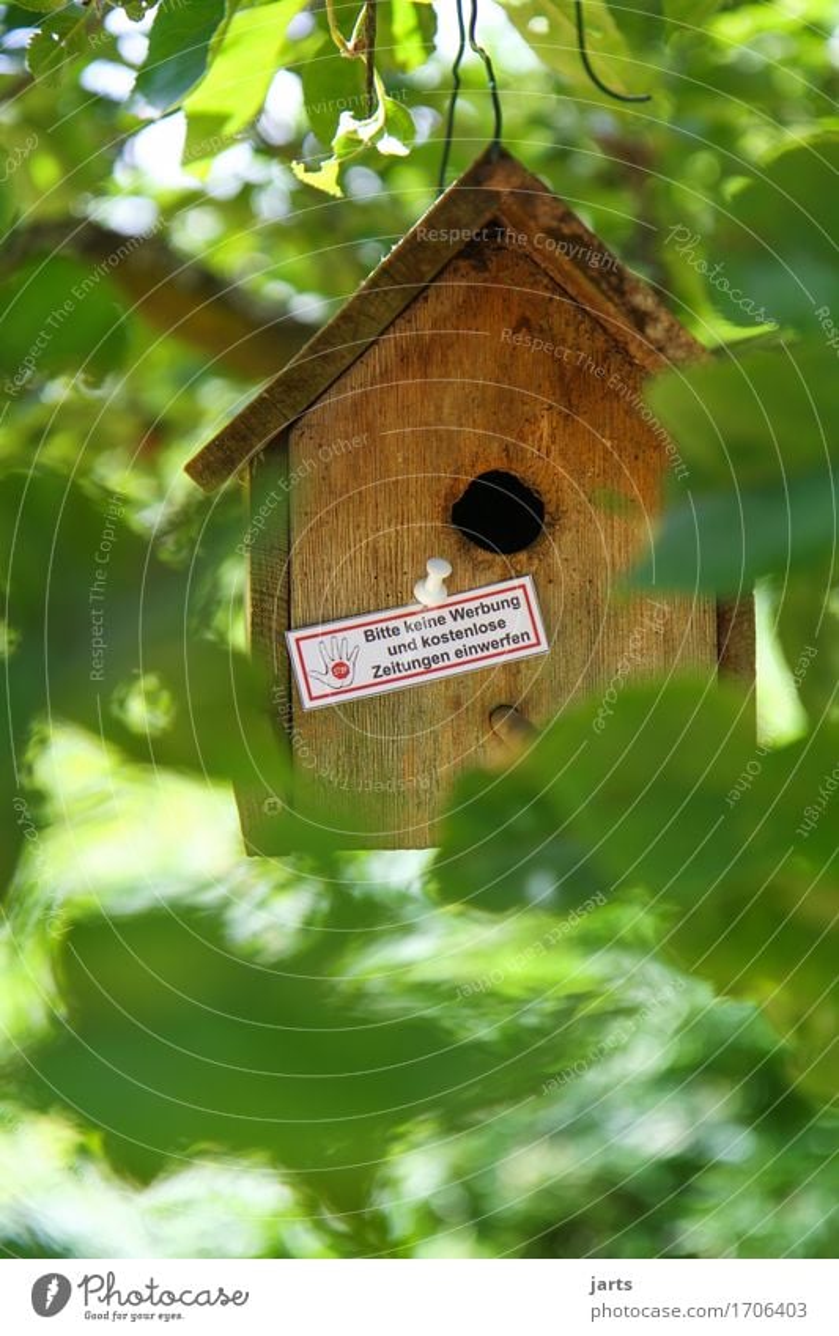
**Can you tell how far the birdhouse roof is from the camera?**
761 mm

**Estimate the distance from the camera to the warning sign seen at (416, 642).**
793 mm

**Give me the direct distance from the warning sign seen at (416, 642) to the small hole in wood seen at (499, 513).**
78 mm

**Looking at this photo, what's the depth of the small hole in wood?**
846 mm

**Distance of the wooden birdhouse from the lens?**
795 mm

